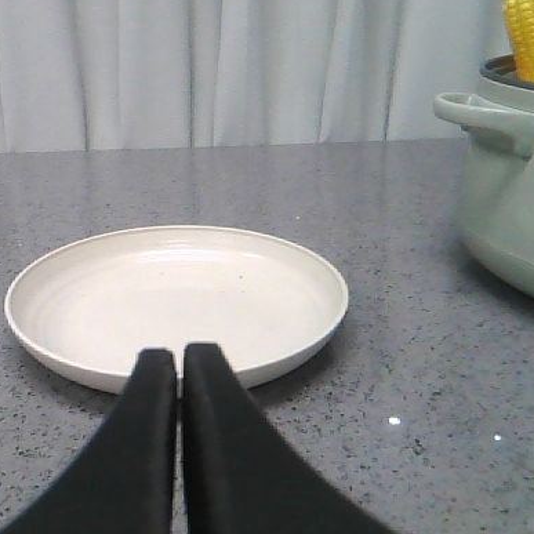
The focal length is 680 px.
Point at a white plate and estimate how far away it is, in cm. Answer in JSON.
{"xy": [113, 295], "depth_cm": 43.6}
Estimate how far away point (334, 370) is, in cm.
36.3
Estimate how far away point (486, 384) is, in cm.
34.9
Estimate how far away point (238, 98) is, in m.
0.83
